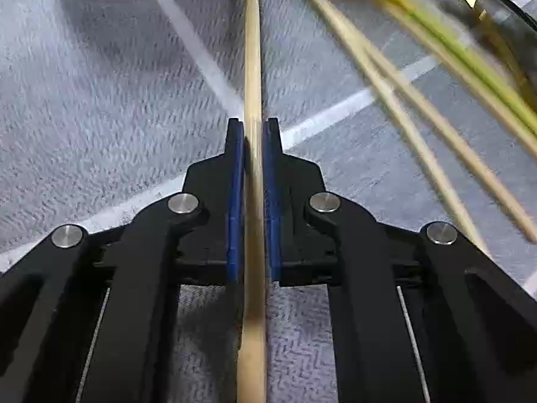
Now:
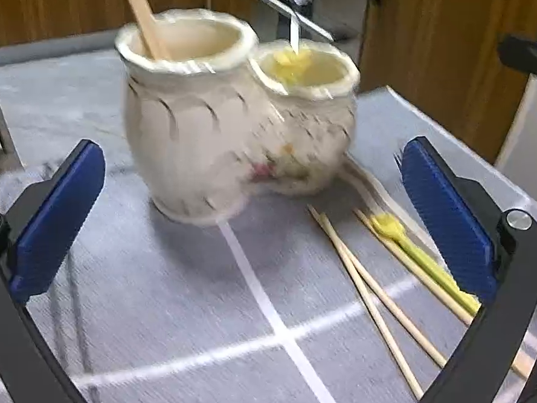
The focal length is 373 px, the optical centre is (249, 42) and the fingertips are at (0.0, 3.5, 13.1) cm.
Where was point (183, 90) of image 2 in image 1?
out of view
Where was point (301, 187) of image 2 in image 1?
out of view
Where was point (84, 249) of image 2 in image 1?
out of view
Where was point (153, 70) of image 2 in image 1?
out of view
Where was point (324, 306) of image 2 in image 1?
[317, 95]
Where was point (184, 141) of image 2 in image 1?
out of view
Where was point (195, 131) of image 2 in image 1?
out of view
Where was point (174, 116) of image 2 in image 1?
out of view
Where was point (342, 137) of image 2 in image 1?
out of view
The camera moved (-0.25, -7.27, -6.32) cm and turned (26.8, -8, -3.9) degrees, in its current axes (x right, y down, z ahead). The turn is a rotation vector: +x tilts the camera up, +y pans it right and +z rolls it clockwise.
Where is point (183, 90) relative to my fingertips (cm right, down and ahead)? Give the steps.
Same point in image 1: out of view, so can't triangulate
Depth: about 19.8 cm
Right of the camera = (x - centre x) * depth / focal length = (183 - 249) * 19.8 / 373 = -3.5 cm
Down from the camera = (y - centre y) * depth / focal length = (90 - 42) * 19.8 / 373 = 2.5 cm
Offset = (right, down, depth) - fingertips = (-3.5, 2.5, 19.8) - (0.0, 3.5, 13.1) = (-3.5, -1.0, 6.7) cm
If I closed now, would that point be between the fingertips? no
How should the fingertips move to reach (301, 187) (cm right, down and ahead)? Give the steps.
Same point in image 1: out of view, so can't triangulate
Depth: about 27.1 cm
Right of the camera: about 4.0 cm
Down from the camera: about 11.2 cm
Offset = (right, down, depth) - fingertips = (4.0, 11.2, 27.1) - (0.0, 3.5, 13.1) = (4.0, 7.7, 14.0) cm
If I closed now, would that point be between the fingertips? no
